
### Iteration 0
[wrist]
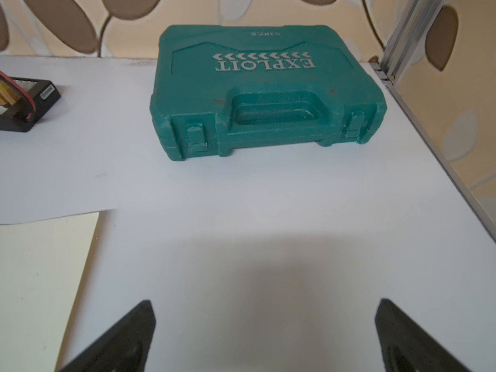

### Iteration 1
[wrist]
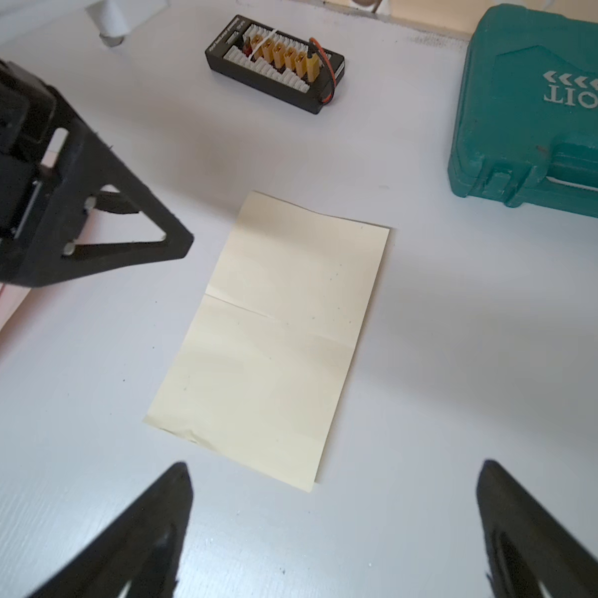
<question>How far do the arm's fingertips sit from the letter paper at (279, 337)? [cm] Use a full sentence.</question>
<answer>The distance from the fingertips to the letter paper at (279, 337) is 19.6 cm.</answer>
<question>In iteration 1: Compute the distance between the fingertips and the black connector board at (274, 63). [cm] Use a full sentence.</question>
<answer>The gap between the jaw tips and the black connector board at (274, 63) is about 40.5 cm.</answer>
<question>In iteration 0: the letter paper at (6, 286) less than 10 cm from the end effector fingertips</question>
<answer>no</answer>
